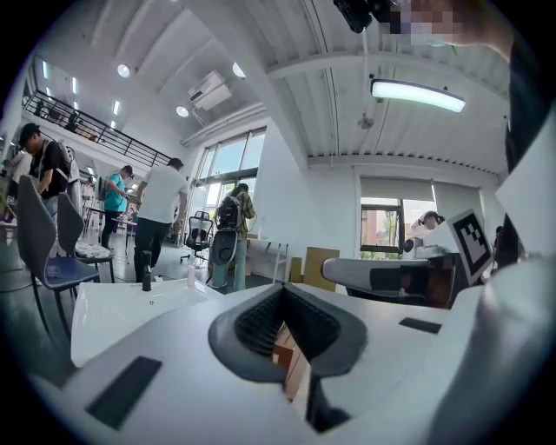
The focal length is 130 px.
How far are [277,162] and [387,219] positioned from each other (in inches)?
106.22

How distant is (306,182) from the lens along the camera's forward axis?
2633 mm

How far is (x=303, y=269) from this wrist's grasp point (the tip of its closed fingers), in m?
2.464

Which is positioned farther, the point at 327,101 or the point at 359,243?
the point at 359,243

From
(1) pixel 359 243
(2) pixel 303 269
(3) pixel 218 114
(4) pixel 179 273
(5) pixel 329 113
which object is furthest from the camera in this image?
(3) pixel 218 114

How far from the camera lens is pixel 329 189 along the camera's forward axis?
2429 millimetres

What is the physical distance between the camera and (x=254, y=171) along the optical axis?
3404mm

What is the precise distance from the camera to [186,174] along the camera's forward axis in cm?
454.3

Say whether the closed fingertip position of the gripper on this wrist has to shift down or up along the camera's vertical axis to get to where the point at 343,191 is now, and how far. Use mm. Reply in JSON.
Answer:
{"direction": "up", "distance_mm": 563}

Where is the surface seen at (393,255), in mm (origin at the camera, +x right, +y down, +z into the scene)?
(2177, 703, 1976)

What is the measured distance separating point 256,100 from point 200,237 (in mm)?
4458

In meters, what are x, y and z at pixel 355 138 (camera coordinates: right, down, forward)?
(1.289, -1.354, 1.833)

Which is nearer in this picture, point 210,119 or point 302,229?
point 302,229

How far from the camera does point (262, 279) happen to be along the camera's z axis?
2277 mm

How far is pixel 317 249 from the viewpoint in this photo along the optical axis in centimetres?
230.4

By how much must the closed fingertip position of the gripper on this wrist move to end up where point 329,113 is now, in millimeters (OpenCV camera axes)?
(690, -1522, 1362)

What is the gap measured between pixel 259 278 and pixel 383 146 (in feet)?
10.862

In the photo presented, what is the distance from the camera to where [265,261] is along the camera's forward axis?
249.0cm

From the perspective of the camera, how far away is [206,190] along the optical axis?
4.265 metres

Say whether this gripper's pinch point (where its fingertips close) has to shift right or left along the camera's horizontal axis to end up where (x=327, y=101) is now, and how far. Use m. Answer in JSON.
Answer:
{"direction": "right", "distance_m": 0.609}

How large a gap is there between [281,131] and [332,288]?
2.666 metres

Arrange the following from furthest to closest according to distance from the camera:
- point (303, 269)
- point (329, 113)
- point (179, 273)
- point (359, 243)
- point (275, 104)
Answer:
1. point (303, 269)
2. point (359, 243)
3. point (179, 273)
4. point (329, 113)
5. point (275, 104)

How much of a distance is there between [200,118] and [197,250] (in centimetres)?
487.7

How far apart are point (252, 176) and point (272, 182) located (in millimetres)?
849

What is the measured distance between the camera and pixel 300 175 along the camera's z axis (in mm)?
2708

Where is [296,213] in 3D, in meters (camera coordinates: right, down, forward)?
(0.341, -0.100, 2.602)

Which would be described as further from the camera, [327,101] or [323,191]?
[323,191]
